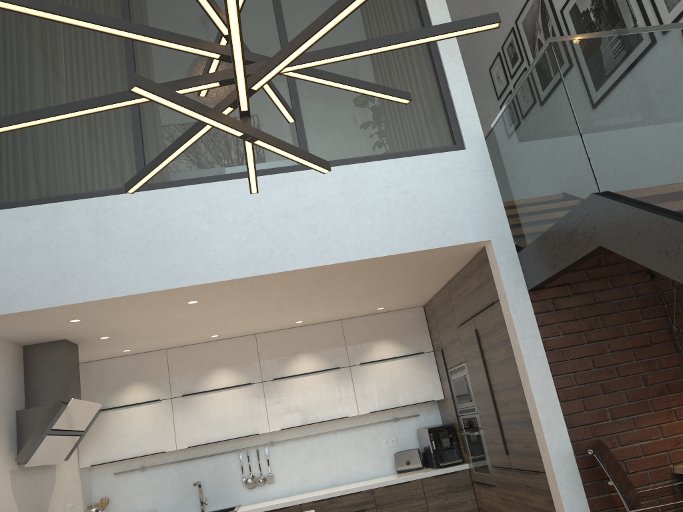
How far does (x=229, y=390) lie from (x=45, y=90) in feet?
9.95

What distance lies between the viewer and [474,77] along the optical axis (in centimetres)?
729

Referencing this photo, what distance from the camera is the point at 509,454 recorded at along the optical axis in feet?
14.2

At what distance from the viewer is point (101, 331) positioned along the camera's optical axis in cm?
452

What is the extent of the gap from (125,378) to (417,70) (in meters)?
3.83

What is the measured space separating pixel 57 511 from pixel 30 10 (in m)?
4.68

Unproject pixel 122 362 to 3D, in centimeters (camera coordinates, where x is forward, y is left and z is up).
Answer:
(563, 208, -101)

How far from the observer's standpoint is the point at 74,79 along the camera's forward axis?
4218mm

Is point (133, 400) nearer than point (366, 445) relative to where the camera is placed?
Yes

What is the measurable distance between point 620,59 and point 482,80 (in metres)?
4.48

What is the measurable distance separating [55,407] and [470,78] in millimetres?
5889

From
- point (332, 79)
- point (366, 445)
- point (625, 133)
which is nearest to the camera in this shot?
point (332, 79)

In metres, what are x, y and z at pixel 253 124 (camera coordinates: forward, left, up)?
(4.24, 0.63, 0.94)

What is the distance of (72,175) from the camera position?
400 centimetres

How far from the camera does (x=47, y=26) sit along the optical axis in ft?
14.2

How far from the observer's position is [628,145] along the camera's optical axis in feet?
9.21

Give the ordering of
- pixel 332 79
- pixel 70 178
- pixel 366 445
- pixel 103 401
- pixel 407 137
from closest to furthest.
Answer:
pixel 332 79 < pixel 70 178 < pixel 407 137 < pixel 103 401 < pixel 366 445

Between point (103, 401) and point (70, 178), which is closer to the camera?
point (70, 178)

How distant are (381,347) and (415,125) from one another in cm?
243

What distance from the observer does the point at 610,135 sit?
293cm

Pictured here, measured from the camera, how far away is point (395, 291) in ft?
16.9

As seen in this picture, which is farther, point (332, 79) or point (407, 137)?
point (407, 137)

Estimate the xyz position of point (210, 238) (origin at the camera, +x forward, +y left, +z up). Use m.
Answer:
(3.91, 0.87, 0.12)
